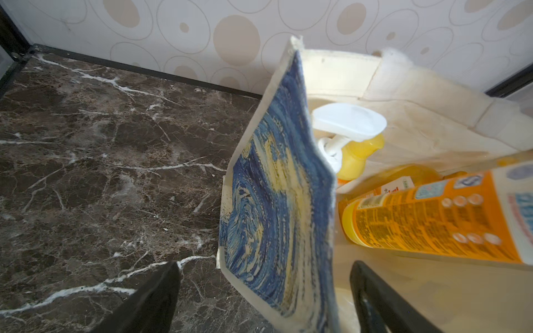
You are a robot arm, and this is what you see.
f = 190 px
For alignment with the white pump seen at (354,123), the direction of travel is right.
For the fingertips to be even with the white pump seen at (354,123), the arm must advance 53 millimetres.
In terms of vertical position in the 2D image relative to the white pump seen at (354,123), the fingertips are further down.
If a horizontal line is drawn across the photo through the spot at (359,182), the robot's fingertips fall below it.
